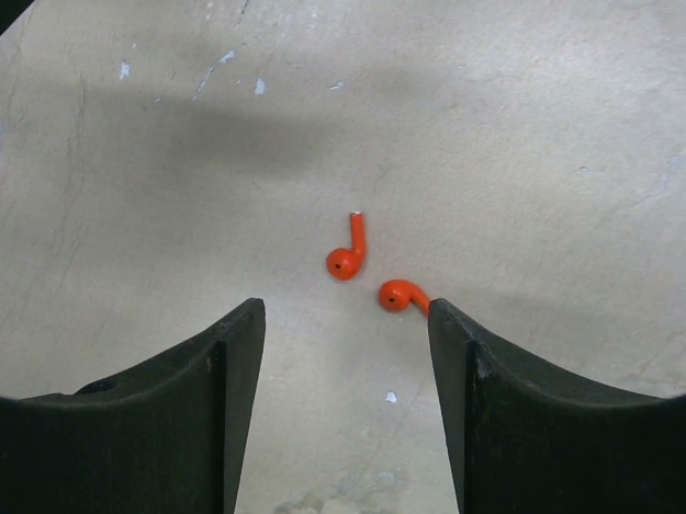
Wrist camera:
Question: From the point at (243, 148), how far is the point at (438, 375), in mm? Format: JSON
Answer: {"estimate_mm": 142}

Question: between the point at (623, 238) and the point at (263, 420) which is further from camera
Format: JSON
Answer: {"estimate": "point at (263, 420)"}

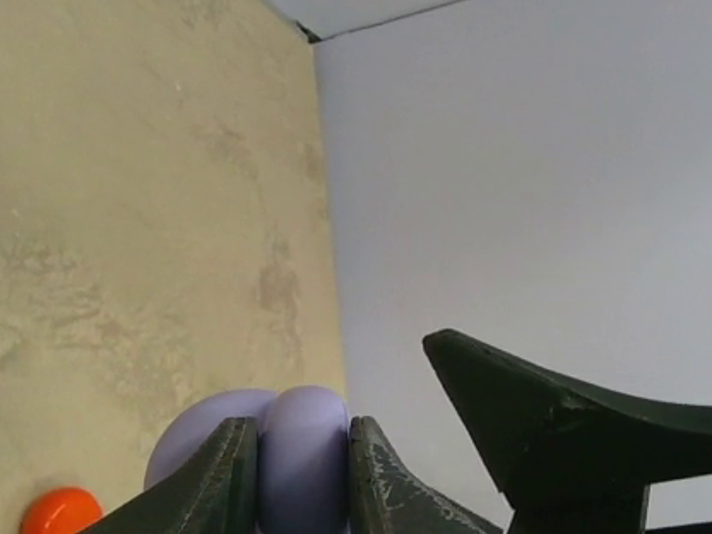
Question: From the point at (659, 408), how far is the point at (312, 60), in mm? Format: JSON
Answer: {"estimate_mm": 672}

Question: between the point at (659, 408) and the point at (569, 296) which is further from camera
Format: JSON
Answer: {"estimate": "point at (569, 296)"}

